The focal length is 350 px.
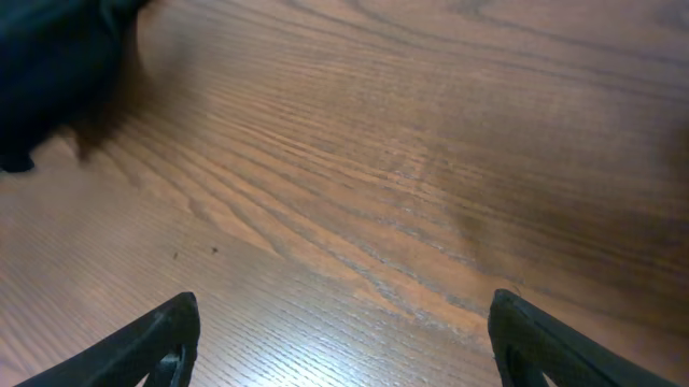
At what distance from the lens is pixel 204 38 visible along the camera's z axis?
370mm

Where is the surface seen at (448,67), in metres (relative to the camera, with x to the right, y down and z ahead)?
(0.084, -0.098, 0.274)

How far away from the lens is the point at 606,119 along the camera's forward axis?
8.96 inches

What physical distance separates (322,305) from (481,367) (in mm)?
107

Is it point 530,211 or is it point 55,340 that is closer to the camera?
point 530,211

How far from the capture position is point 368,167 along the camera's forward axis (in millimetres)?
267

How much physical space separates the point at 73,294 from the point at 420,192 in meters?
0.318

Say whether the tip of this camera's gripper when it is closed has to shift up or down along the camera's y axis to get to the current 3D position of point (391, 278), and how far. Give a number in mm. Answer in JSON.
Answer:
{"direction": "down", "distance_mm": 24}

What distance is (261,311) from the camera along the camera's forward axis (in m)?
0.256

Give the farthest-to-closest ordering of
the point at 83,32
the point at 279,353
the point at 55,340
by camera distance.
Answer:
the point at 83,32, the point at 55,340, the point at 279,353

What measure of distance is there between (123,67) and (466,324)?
435 mm

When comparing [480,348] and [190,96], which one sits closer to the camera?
[480,348]

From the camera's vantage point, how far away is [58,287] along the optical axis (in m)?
0.319

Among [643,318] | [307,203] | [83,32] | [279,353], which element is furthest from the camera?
[83,32]

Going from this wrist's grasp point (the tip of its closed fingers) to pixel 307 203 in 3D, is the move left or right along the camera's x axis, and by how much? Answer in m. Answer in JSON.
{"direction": "left", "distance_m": 0.026}

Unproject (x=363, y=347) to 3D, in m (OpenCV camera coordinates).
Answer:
(0.014, 0.102, 0.228)

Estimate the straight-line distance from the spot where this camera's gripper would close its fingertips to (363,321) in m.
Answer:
0.148

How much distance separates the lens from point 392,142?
0.878 feet

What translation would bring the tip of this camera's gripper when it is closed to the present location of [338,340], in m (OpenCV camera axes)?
(-0.002, 0.065, 0.139)

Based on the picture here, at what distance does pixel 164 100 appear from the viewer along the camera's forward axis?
357 mm

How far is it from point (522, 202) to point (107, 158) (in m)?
0.383

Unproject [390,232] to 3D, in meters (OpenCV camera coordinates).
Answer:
(0.034, 0.029, 0.246)

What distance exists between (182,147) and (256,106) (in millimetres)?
82

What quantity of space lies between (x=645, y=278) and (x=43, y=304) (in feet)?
1.527

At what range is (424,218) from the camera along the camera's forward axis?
242 mm

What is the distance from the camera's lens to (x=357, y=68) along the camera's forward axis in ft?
0.980
